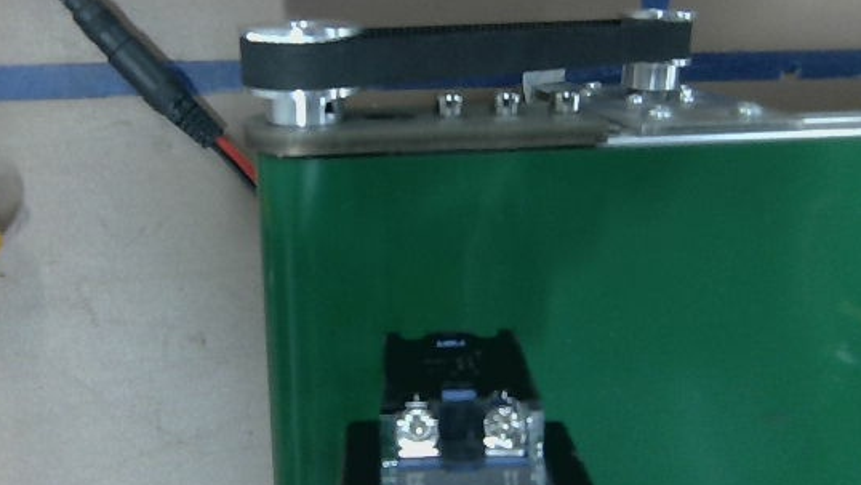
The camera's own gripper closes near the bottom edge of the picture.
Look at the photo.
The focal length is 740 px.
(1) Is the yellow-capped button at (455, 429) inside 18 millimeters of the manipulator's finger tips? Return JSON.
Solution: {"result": false}
